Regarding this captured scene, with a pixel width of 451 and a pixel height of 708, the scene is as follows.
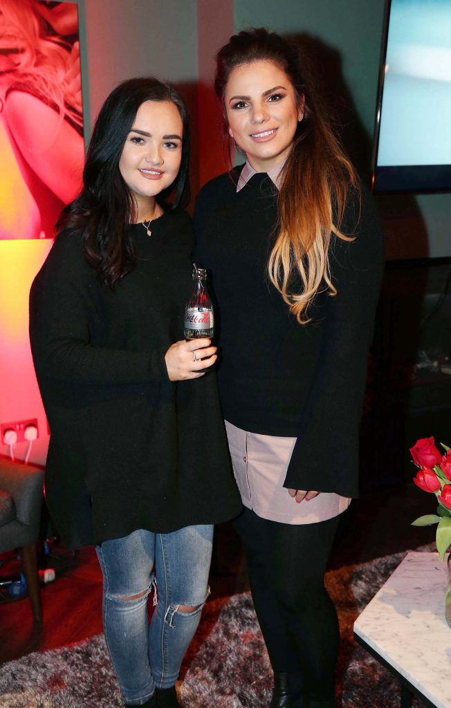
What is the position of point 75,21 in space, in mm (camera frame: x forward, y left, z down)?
(2559, 576, -1276)

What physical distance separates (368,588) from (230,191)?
62.0 inches

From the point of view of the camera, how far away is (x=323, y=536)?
1519 mm

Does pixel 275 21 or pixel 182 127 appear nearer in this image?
pixel 182 127

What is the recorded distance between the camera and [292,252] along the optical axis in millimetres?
1420

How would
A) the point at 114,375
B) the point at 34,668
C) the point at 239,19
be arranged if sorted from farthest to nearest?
the point at 239,19, the point at 34,668, the point at 114,375

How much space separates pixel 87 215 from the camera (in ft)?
4.61

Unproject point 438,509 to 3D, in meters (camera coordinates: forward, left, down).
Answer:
(1.44, -0.46, 0.33)

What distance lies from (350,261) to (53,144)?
1.69 m

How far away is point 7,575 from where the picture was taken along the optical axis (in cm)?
254

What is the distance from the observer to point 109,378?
54.0 inches

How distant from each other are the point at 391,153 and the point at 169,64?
3.31ft

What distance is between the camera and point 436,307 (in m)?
3.33

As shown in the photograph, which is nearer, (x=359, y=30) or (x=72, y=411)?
(x=72, y=411)

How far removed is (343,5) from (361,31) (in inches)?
5.4

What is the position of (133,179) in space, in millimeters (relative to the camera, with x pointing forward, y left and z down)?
(1424, 197, -372)

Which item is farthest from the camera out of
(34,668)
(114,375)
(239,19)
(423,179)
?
(423,179)

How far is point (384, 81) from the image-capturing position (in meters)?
2.73

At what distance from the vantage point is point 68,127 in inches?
104

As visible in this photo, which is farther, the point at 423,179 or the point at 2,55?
the point at 423,179

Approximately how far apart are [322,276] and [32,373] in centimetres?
176

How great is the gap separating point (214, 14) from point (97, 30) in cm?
46

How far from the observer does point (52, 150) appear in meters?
2.64
